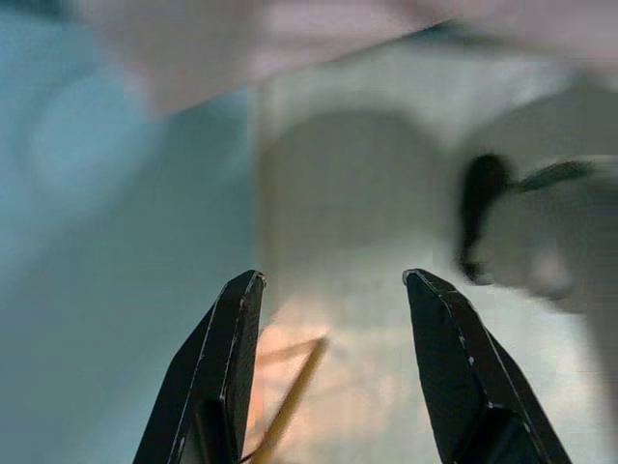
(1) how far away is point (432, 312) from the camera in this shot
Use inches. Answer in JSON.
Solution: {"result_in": 3.7}
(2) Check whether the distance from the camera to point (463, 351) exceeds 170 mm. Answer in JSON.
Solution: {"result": false}
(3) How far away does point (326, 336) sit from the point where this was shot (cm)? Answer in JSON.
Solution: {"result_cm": 71.2}
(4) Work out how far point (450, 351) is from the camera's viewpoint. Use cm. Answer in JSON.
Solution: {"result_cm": 8.2}
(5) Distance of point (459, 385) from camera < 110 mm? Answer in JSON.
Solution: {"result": true}
